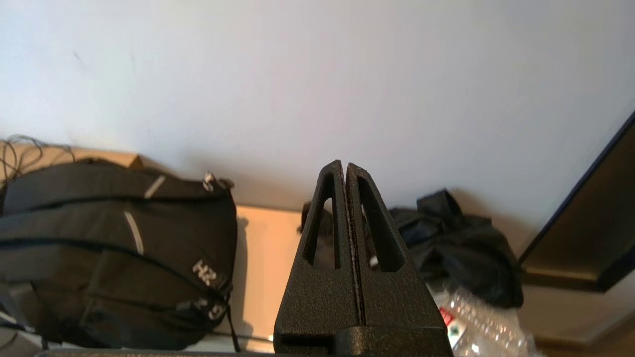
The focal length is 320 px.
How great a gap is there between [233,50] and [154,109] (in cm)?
24.8

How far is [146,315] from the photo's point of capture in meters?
0.489

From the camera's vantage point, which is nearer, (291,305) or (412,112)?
(291,305)

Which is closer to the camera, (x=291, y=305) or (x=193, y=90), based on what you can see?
(x=291, y=305)

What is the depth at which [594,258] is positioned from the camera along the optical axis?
2.944 ft

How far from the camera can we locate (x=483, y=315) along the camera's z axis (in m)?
0.669

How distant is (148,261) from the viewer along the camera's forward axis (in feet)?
1.694

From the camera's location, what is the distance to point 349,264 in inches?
3.34

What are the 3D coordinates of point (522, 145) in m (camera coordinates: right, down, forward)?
(0.420, -0.081, 0.654)

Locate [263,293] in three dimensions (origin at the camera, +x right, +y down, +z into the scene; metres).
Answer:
(-0.120, 0.240, 0.709)

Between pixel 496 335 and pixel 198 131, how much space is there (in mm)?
770

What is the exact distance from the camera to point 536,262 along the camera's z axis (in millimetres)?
934

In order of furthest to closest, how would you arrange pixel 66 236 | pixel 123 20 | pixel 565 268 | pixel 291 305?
pixel 565 268
pixel 123 20
pixel 66 236
pixel 291 305

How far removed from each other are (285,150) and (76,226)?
41.4 cm

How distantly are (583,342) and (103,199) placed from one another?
5.082 feet

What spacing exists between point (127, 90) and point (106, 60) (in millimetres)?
66

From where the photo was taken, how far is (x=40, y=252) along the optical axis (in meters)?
0.480

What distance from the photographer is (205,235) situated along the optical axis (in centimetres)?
60.2

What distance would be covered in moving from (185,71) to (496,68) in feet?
1.899

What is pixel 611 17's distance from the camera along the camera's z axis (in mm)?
482

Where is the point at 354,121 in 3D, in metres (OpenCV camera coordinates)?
(0.076, -0.130, 0.664)

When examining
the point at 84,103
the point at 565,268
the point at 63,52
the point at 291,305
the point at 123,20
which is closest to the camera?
the point at 291,305

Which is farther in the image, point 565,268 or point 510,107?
point 565,268
